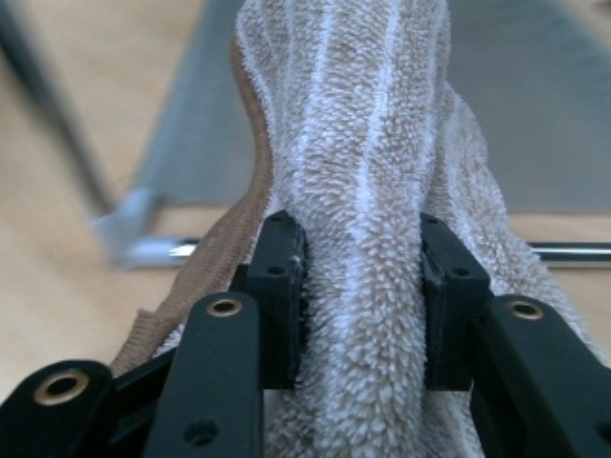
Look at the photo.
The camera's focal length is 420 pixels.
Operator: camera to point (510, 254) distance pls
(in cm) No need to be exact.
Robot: Somewhere near 11 centimetres.
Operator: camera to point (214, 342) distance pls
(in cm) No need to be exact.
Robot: Somewhere near 6 centimetres.
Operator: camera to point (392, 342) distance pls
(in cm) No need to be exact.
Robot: Somewhere near 7 centimetres.
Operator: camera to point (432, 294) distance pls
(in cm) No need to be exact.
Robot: Somewhere near 8 centimetres.
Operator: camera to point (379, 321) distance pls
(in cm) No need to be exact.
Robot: Somewhere near 7 centimetres.
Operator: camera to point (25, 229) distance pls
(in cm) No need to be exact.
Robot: Somewhere near 16 centimetres.
